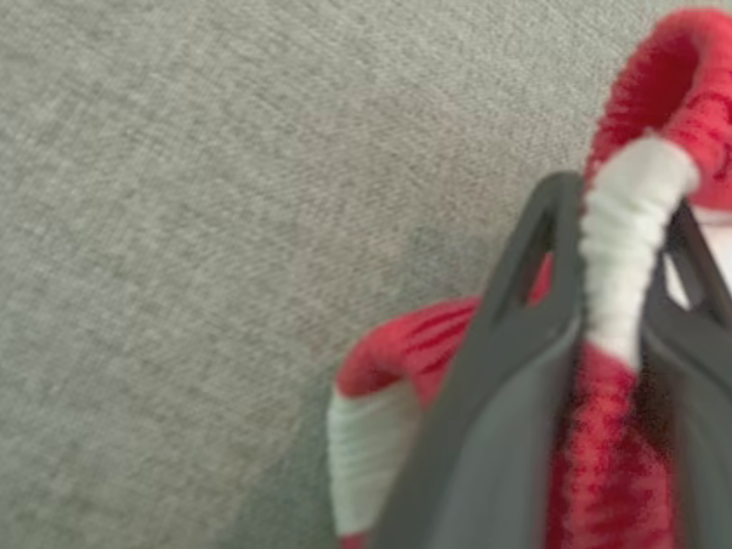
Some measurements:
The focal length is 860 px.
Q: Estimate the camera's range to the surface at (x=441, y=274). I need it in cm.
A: 13.6 cm
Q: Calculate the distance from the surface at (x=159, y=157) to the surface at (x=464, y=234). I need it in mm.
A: 48 mm
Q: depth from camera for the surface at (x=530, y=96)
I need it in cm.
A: 15.7 cm
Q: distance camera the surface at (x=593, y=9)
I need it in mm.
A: 177 mm
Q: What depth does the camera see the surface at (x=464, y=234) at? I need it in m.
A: 0.140 m
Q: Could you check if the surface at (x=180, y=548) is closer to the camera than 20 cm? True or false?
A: true
